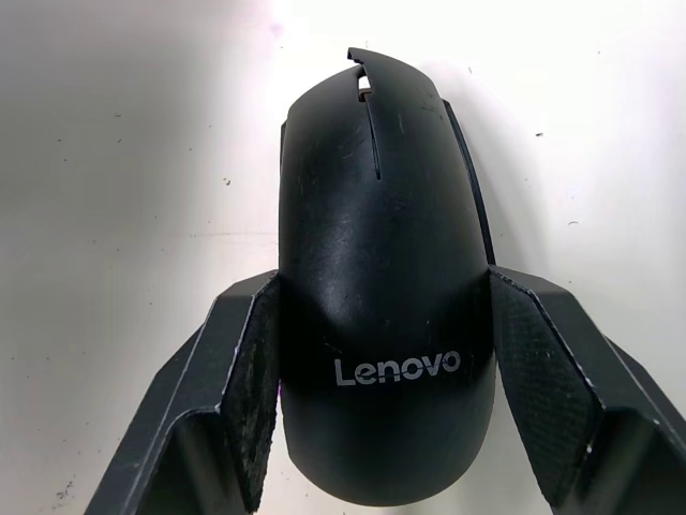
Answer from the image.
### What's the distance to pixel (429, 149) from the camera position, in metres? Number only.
0.100

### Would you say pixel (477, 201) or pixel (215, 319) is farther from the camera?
pixel (477, 201)

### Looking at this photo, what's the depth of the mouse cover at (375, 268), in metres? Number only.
0.085

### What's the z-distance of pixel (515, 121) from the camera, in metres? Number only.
0.151

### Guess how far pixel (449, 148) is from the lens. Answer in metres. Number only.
0.107

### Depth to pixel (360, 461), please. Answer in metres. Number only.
0.082

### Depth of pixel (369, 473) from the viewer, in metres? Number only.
0.082

